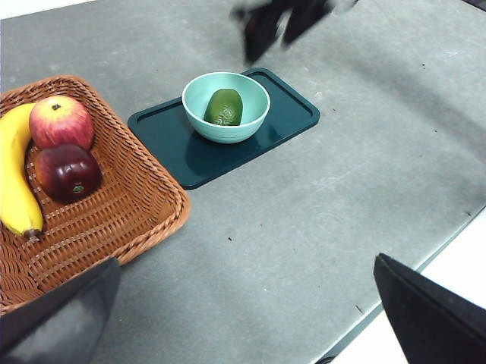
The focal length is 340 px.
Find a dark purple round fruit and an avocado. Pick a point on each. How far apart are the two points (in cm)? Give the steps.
Dark purple round fruit: pixel (68, 172), depth ≈ 36.7 cm
Avocado: pixel (224, 107), depth ≈ 47.5 cm
Offset across the image ≈ 18.3 cm
Depth offset = 47.5 - 36.7 = 10.8 cm
Distance = √(offset across the image² + depth offset²) = √(18.3² + 10.8²) = 21.2 cm
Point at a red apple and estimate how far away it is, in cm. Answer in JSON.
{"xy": [61, 122], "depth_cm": 39.3}
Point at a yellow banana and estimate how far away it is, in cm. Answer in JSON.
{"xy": [15, 178], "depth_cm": 37.2}
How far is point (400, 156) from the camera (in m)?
0.51
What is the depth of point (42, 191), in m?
0.40
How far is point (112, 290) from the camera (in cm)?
11.6
